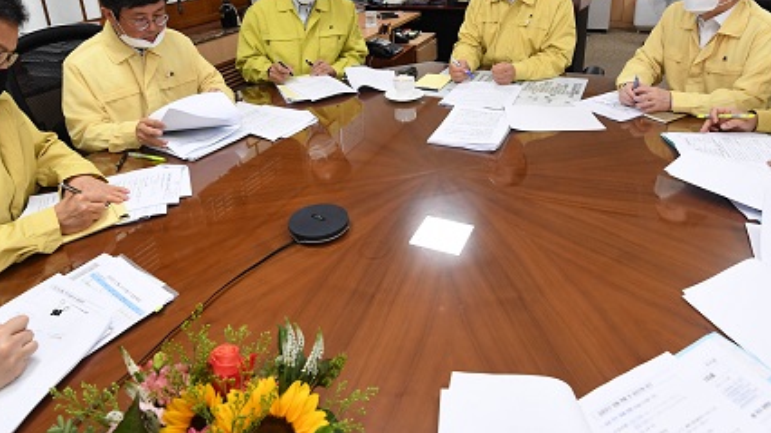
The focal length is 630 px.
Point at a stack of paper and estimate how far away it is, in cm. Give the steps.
Pixel: (234, 133)
Edges: (161, 149), (314, 115)
Apparent size = √((314 - 161)² + (149 - 115)²) = 157 px
True size ≈ 37.8 cm
Depth = focal length × true size / apparent size = 630 × 37.8 / 157 = 151.7 cm
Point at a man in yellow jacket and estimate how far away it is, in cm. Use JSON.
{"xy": [131, 66], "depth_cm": 160.8}
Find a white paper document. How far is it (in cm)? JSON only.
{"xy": [739, 178], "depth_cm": 118.6}
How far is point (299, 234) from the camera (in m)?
1.07
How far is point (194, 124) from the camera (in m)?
1.49
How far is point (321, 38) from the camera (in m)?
2.16
